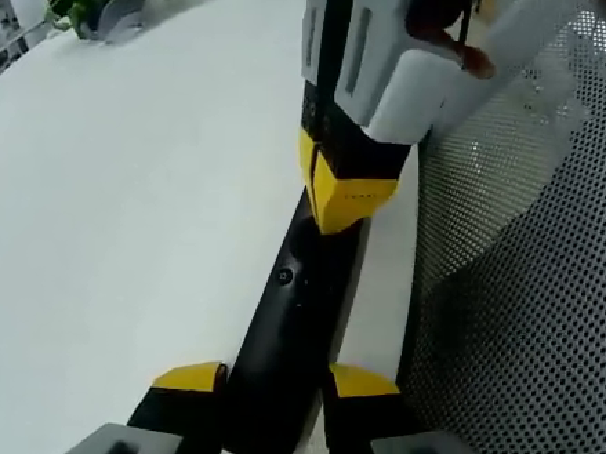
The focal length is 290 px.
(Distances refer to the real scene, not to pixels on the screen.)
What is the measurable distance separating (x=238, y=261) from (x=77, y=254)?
11.4 centimetres

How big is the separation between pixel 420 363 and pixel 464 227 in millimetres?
85

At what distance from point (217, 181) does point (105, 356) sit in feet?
0.432

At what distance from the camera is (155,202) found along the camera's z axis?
177mm

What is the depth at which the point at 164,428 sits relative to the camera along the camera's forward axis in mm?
60

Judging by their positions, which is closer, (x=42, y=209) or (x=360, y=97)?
(x=360, y=97)

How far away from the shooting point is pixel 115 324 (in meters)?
0.132

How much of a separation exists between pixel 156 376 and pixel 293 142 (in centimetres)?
17.6

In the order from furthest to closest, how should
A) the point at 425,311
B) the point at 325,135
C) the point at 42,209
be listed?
the point at 42,209 → the point at 425,311 → the point at 325,135

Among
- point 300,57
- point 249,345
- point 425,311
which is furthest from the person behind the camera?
point 300,57

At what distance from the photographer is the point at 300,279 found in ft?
0.463

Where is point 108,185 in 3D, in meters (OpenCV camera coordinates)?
(-0.146, -0.031, 0.183)

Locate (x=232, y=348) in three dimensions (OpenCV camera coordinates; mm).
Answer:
(-33, 60, 131)

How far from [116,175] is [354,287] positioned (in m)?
0.188

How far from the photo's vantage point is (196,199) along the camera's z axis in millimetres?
179

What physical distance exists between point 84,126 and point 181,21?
0.306 metres

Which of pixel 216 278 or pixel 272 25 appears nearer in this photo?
pixel 216 278

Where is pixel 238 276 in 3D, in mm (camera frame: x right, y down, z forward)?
(-35, 27, 152)

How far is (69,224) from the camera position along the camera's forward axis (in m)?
0.164

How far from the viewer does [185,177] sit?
18.9cm

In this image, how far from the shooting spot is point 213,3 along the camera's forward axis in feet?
1.463

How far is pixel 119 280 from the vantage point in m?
0.146
